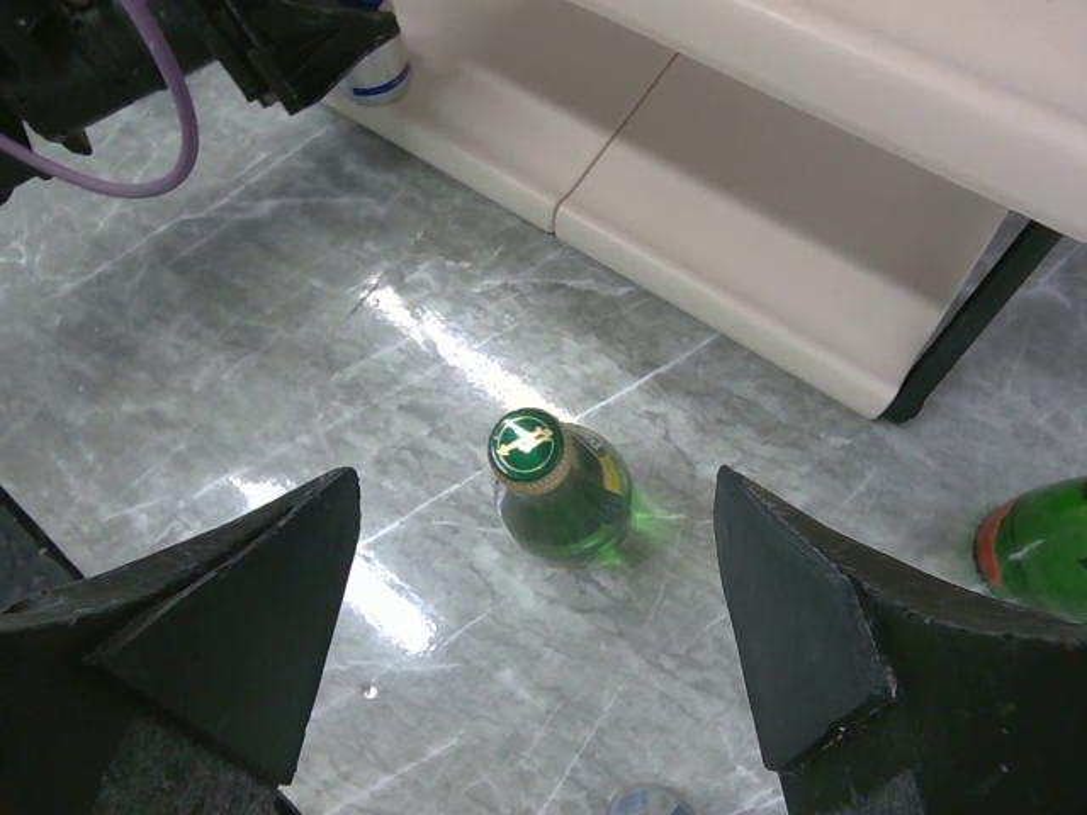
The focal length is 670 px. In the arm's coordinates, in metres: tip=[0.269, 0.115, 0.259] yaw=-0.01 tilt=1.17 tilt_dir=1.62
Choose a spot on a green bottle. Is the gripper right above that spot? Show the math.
Green bottle: at (564, 479)
Spot straight below the gripper: (591, 546)
Error right in the picture ≈ -0.003 m
Error up in the picture ≈ 0.017 m
Picture right, in the arm's axes = (cos(yaw), sin(yaw)) = (cos(-0.01), sin(-0.01)) = (1.000, -0.010)
Picture up, in the arm's axes = (-sin(yaw), cos(yaw)) = (0.010, 1.000)
Move = error right × picture right + error up × picture up = -0.003 × (1.000, -0.010) + 0.017 × (0.010, 1.000) = (-0.003, 0.017) m
Target = tip + move = (0.269, 0.115) + (-0.003, 0.017) = (0.266, 0.132) m
Length of the move = √((-0.003)² + 0.017²) = 0.017 m
Lined up (within 0.02 m)? 0.017 < 0.02, so yes
